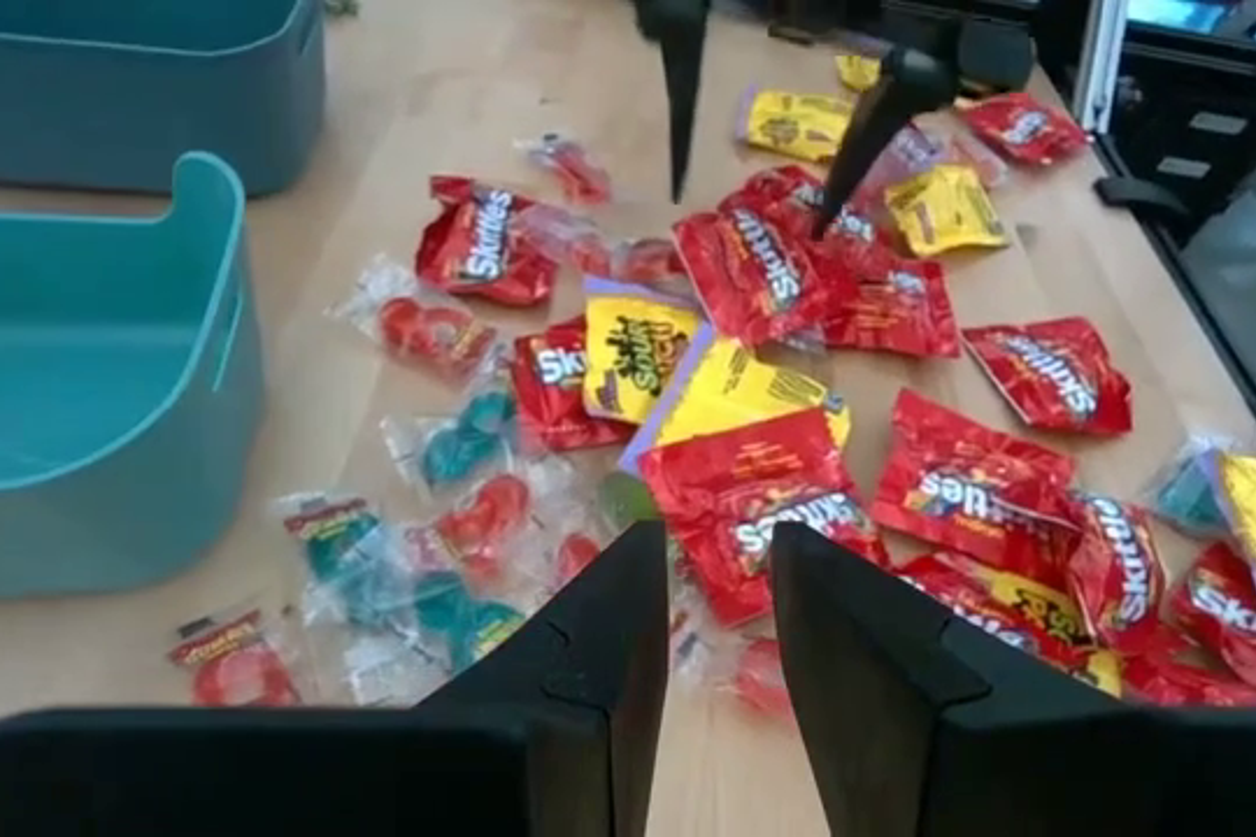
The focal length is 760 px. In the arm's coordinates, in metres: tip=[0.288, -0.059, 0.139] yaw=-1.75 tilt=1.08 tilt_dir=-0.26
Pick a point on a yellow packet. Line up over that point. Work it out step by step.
Yellow packet: pixel (643, 322)
Spot straight below the gripper: (620, 823)
Gap right in the picture ~ -0.002 m
Gap up in the picture ~ 0.194 m
Picture right, in the arm's axes = (cos(yaw), sin(yaw)) = (cos(-1.75), sin(-1.75)) = (-0.178, -0.984)
Picture up, in the arm's axes = (-sin(yaw), cos(yaw)) = (0.984, -0.178)
Move = gap right * picture right + gap up * picture up = -0.002 * (-0.178, -0.984) + 0.194 * (0.984, -0.178) = (0.191, -0.033) m
New position = tip + move = (0.288, -0.059) + (0.191, -0.033) = (0.479, -0.092) m
Distance to move = sqrt(0.191**2 + (-0.033)**2) = 0.194 m
Lined up already (within 0.02 m)? 0.194 >= 0.02, so no
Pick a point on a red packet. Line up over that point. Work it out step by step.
Red packet: pixel (1045, 359)
Spot straight below the gripper: (620, 823)
Gap right in the picture ~ 0.194 m
Gap up in the picture ~ 0.207 m
Picture right, in the arm's axes = (cos(yaw), sin(yaw)) = (cos(-1.75), sin(-1.75)) = (-0.178, -0.984)
Picture up, in the arm's axes = (-sin(yaw), cos(yaw)) = (0.984, -0.178)
Move = gap right * picture right + gap up * picture up = 0.194 * (-0.178, -0.984) + 0.207 * (0.984, -0.178) = (0.169, -0.228) m
New position = tip + move = (0.288, -0.059) + (0.169, -0.228) = (0.457, -0.287) m
Distance to move = sqrt(0.169**2 + (-0.228)**2) = 0.284 m
Lined up already (within 0.02 m)? 0.284 >= 0.02, so no
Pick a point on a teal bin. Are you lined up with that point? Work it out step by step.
Teal bin: pixel (84, 317)
Spot straight below the gripper: (620, 823)
Gap right in the picture ~ -0.222 m
Gap up in the picture ~ 0.169 m
Picture right, in the arm's axes = (cos(yaw), sin(yaw)) = (cos(-1.75), sin(-1.75)) = (-0.178, -0.984)
Picture up, in the arm's axes = (-sin(yaw), cos(yaw)) = (0.984, -0.178)
Move = gap right * picture right + gap up * picture up = -0.222 * (-0.178, -0.984) + 0.169 * (0.984, -0.178) = (0.206, 0.188) m
New position = tip + move = (0.288, -0.059) + (0.206, 0.188) = (0.494, 0.129) m
Distance to move = sqrt(0.206**2 + 0.188**2) = 0.279 m
Lined up (within 0.02 m)? 0.279 >= 0.02, so no
